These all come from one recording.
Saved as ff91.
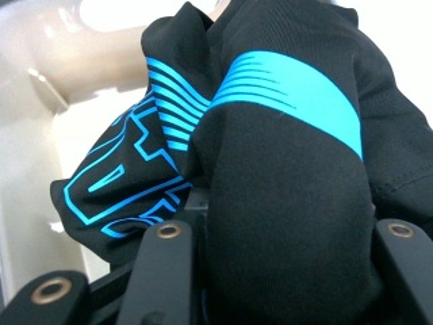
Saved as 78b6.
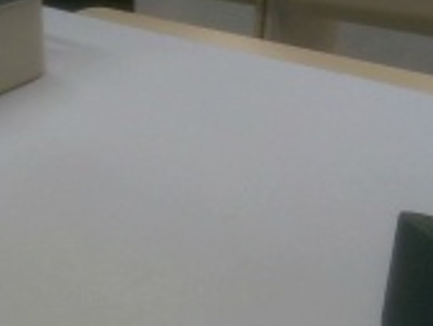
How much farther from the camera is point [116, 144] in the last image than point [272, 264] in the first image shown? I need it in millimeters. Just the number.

327

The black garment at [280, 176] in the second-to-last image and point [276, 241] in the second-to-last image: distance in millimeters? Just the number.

14

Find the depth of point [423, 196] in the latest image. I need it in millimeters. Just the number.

350

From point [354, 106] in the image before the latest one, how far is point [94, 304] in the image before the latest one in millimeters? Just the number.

81

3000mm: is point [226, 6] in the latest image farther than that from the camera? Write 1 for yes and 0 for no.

0

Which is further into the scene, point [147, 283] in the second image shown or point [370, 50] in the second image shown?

point [370, 50] in the second image shown

